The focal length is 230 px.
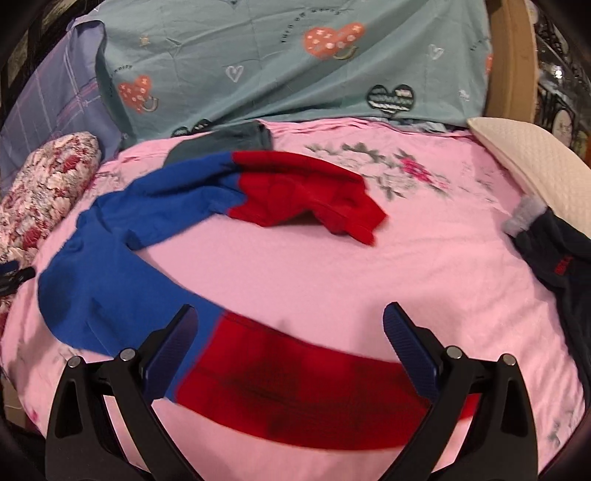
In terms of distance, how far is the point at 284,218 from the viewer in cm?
27.2

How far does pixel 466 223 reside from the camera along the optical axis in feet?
0.92

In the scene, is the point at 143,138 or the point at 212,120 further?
the point at 143,138

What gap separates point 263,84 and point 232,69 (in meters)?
0.10

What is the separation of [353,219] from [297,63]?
0.45 metres

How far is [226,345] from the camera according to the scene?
17.1 cm

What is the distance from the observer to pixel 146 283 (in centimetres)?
22.6

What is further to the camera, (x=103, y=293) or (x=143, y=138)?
(x=143, y=138)

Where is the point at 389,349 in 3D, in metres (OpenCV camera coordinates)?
(0.082, 0.092, 0.167)

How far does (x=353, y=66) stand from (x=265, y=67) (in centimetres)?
22.6

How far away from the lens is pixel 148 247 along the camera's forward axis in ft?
0.94

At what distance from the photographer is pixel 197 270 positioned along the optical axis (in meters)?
0.25

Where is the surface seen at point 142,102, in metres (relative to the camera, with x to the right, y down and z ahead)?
(-0.474, -0.435, 0.496)

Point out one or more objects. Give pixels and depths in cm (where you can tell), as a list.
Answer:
- teal heart-print cover [296,67]: 43.7 cm
- grey-green garment [222,143]: 44.6 cm
- cream pillow [525,148]
- purple plaid cloth [59,96]
- pink bedsheet [369,259]: 24.0 cm

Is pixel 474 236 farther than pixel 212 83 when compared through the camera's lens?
No

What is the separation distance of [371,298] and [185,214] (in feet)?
0.91

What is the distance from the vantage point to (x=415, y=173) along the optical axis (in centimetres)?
36.5

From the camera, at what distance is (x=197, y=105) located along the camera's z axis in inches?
20.74
